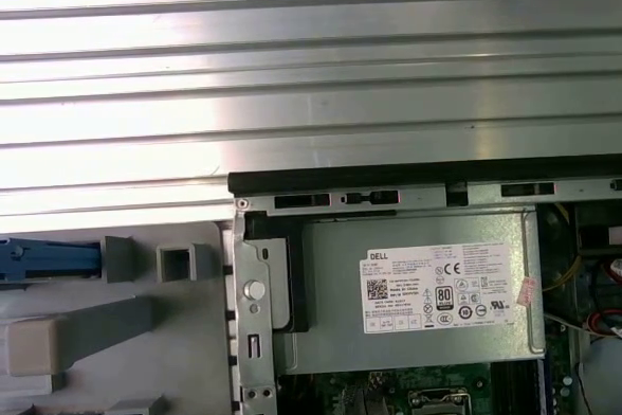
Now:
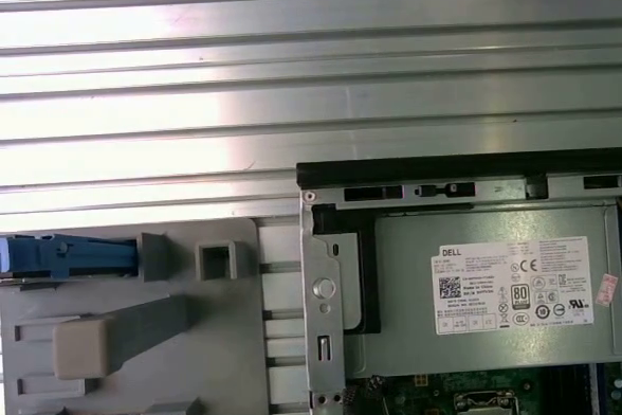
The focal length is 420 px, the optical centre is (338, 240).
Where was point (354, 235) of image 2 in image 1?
[283, 240]
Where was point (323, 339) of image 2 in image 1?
[253, 337]
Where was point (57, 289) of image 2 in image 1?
[26, 290]
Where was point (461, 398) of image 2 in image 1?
[416, 395]
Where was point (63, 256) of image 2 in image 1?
[19, 259]
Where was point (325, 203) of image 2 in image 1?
[256, 210]
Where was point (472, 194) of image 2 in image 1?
[395, 201]
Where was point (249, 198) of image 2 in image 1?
[213, 202]
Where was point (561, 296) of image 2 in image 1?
[483, 298]
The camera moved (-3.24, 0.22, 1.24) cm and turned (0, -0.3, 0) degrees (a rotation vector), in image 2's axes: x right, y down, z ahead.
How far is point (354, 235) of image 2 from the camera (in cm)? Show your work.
Match in image 1: (283, 240)
Lens distortion: small
With the camera's turn undone = (283, 240) rotated by (0, 0.3, 0) degrees = (285, 240)
Shift in x = 285 - 354 = -69 px
Pixels from centre = 285 - 338 = -53 px
Depth = (focal length × move right - pixels from centre × move ahead) / shift = (420 × (-3.24) - (-53) × 1.24) / (-69) = (-1360.8 - (-65.72)) / (-69) = -1295.08 / (-69) = 18.8 cm
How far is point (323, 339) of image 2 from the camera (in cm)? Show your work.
Match in image 1: (253, 337)
Lens distortion: small
With the camera's turn undone = (253, 337) rotated by (0, 0.3, 0) degrees = (255, 337)
Shift in x = 255 - 323 = -68 px
Pixels from centre = 255 - 338 = -83 px
Depth = (focal length × move right - pixels from centre × move ahead) / shift = (420 × (-3.24) - (-83) × 1.24) / (-68) = (-1360.8 - (-102.92)) / (-68) = -1257.88 / (-68) = 18.5 cm
